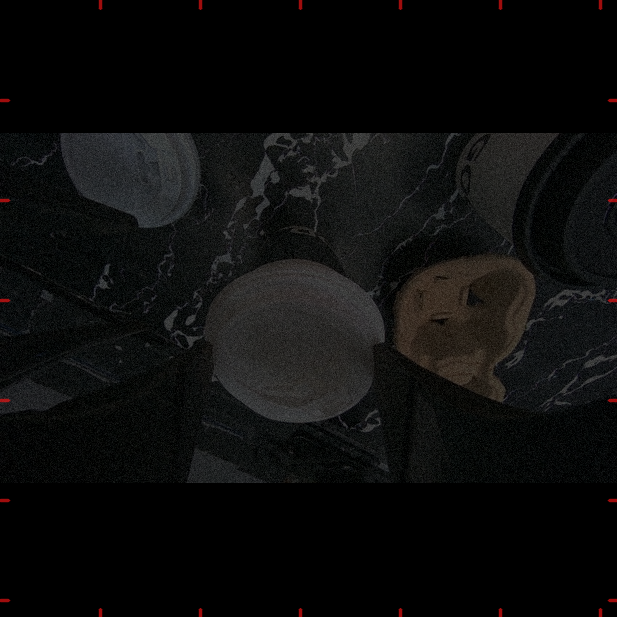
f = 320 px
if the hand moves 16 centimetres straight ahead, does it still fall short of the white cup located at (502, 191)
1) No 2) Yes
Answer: 1) No
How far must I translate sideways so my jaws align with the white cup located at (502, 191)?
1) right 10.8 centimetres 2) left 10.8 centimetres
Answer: 1) right 10.8 centimetres
